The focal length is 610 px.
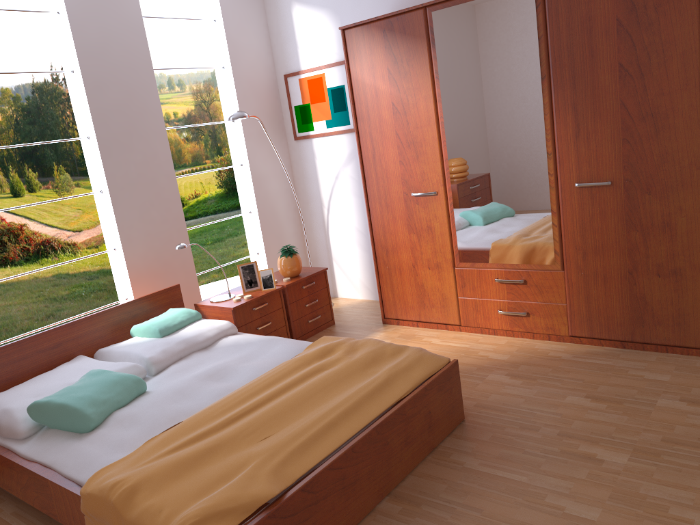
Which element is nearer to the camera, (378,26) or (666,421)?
(666,421)

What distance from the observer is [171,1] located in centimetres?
600

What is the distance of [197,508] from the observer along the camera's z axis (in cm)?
182

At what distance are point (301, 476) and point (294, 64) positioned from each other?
11.6 ft

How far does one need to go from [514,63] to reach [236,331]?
7.01ft

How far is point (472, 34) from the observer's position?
10.9 feet

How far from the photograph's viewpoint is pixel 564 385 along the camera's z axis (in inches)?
117

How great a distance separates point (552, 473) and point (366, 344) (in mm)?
1034

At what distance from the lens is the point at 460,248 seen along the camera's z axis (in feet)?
12.2

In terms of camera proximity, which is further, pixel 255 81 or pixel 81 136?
pixel 255 81

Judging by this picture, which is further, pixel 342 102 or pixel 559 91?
pixel 342 102

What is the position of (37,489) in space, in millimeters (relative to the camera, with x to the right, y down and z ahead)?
(-1211, 880, 2346)

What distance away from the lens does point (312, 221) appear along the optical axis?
16.6 feet

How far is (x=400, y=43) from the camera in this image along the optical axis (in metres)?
3.61

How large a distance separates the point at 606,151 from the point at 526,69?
599 millimetres

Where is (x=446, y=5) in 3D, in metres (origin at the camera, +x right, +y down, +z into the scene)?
(0.54, -1.43, 3.38)

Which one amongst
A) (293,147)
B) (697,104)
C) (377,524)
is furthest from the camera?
(293,147)

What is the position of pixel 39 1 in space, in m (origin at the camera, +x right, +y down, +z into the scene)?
(-2.73, -2.29, 5.33)

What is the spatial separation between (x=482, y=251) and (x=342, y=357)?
127 centimetres

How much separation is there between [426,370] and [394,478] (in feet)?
1.60

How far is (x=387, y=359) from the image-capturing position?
2.77 m

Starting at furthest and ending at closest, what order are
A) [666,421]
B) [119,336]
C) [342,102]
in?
[342,102] → [119,336] → [666,421]

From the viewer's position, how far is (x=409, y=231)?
155 inches
